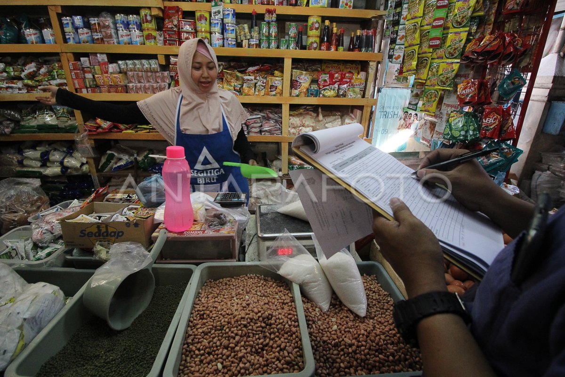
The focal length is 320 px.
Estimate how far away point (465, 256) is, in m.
0.413
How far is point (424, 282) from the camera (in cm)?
39.5
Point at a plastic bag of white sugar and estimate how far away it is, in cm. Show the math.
Location: (344, 278)
Edge pixels: (314, 235), (365, 314)
Span in the image = sqrt((365 - 314)**2 + (314 - 235)**2) = 94 px
True span ~ 20.7 cm
Depth = focal length * true span / span in the image = 320 * 20.7 / 94 = 70.5 cm
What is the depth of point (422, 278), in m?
0.400
